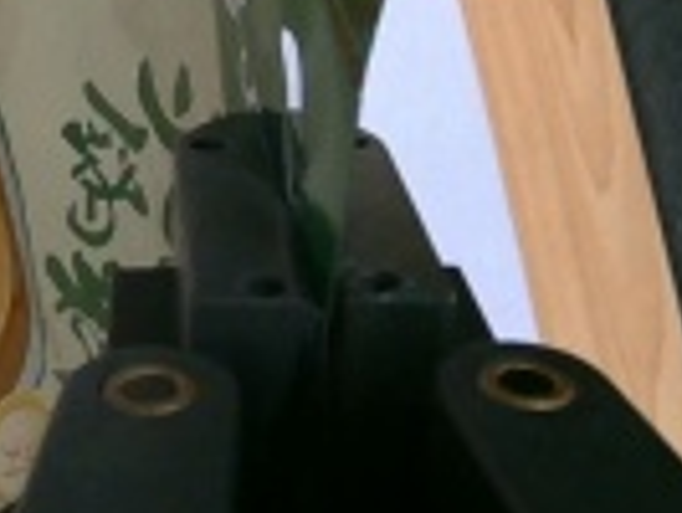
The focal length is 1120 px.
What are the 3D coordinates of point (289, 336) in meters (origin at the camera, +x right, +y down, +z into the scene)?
(-0.004, 0.006, 0.081)

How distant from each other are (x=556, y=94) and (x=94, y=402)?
31.4 centimetres

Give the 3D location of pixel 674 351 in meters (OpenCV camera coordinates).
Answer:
(0.109, 0.030, 0.399)

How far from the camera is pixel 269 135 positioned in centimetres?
9.8

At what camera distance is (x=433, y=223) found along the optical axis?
319 mm

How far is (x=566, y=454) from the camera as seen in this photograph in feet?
0.224

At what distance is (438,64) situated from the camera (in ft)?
1.047

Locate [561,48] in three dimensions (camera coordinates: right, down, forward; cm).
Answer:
(7.0, -6.7, 36.7)

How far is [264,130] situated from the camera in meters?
0.098

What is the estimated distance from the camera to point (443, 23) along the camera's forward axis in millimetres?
320

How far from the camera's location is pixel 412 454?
81 mm

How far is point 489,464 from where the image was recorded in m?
0.067

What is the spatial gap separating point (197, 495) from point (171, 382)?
0.012 m

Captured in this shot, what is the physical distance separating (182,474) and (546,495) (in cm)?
2.0

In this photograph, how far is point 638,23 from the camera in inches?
52.68
